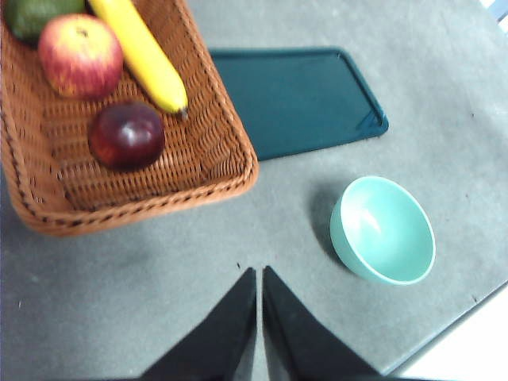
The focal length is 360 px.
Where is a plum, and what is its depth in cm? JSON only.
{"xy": [126, 135], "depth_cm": 29.3}
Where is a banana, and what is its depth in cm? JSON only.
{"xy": [143, 51], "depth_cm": 35.7}
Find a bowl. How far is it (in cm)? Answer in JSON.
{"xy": [384, 230], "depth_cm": 44.3}
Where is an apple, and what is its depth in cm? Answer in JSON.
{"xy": [81, 54], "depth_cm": 30.2}
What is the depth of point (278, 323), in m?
0.085
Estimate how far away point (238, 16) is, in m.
0.518
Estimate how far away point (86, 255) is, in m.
0.306
